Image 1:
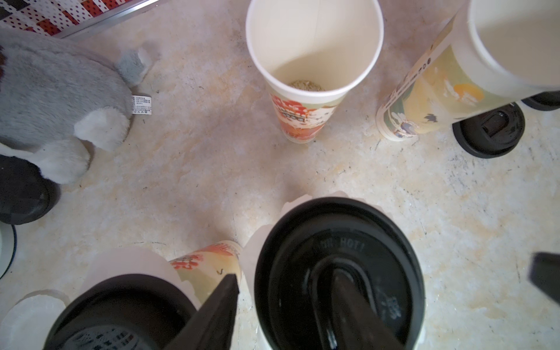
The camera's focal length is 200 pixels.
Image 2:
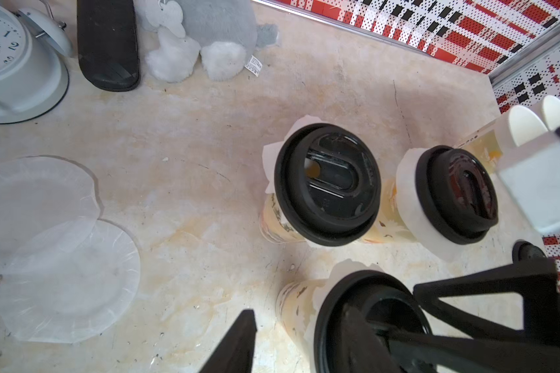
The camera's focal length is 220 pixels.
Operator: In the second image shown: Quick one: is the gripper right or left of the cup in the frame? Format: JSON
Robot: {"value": "left"}
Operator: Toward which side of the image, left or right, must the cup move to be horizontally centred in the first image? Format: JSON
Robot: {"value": "left"}
